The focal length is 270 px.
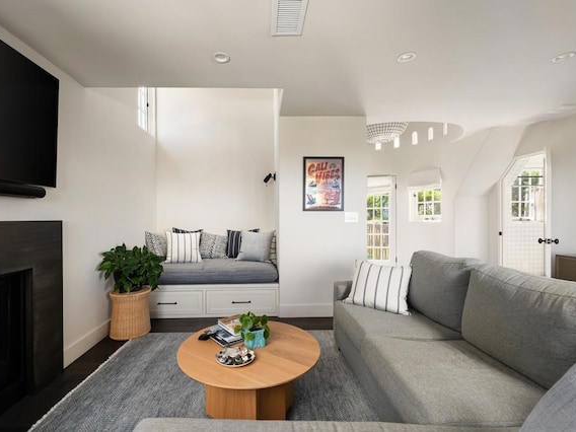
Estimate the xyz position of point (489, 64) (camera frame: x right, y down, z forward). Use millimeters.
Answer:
(1549, -1170, 2170)

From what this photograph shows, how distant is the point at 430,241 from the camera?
5289 mm

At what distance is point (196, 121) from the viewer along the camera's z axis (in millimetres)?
4211

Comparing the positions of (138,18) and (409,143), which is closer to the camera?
(138,18)

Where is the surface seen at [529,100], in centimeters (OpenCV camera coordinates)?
(250, -119, 293)

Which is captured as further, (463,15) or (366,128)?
(366,128)

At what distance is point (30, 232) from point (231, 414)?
172 cm

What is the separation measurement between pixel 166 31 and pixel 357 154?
228 centimetres

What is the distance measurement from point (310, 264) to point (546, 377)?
2.23 metres

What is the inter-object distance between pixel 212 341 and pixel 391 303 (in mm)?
1349

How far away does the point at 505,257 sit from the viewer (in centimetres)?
454

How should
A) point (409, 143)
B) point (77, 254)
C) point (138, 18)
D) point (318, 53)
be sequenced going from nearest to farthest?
point (138, 18)
point (318, 53)
point (77, 254)
point (409, 143)

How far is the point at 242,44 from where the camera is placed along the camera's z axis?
71.5 inches

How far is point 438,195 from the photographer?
516 cm

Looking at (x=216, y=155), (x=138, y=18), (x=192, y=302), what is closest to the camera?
(x=138, y=18)

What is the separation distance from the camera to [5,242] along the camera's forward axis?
160 centimetres

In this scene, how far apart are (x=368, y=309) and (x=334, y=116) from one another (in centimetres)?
218

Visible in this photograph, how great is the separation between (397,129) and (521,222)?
285cm

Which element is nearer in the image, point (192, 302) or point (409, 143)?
point (192, 302)

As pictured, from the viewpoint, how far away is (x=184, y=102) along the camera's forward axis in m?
4.19

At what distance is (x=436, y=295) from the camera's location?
196cm

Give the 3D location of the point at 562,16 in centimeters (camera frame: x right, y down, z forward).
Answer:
(160, -116, 165)

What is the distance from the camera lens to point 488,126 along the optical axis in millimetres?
3852
